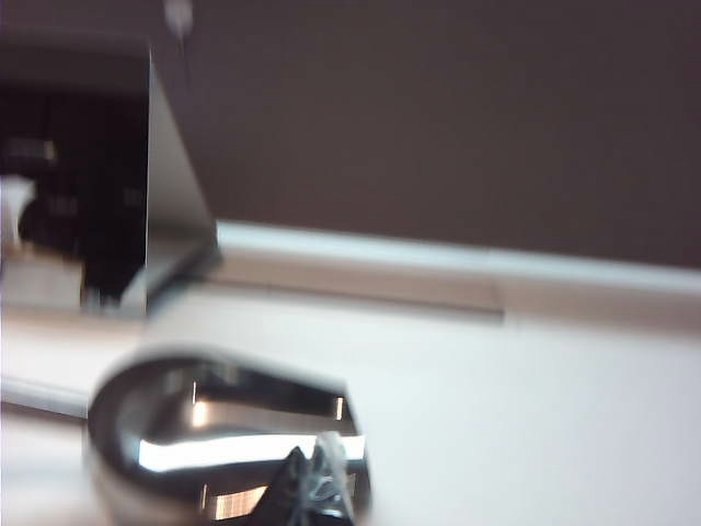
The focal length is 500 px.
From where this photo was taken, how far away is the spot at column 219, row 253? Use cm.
61.4 cm
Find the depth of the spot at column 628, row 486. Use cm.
33.3 cm
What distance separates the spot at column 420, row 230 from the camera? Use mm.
626 mm
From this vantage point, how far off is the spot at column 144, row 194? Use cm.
43.5 cm
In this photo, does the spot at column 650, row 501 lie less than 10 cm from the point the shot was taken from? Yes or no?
No
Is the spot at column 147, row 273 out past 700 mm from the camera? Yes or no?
No
